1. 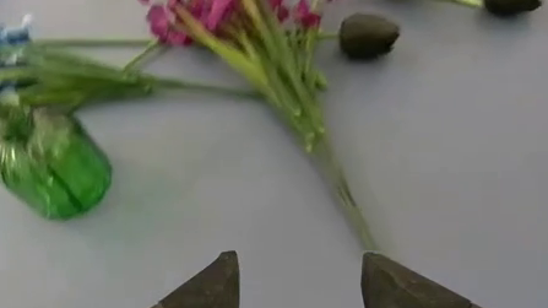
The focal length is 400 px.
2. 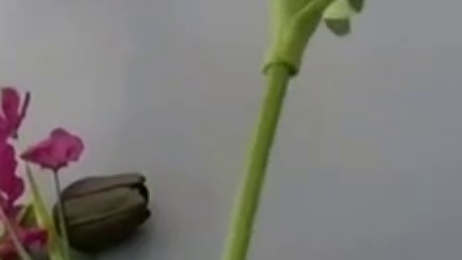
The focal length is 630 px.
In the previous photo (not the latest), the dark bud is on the right.
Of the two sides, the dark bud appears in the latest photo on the left.
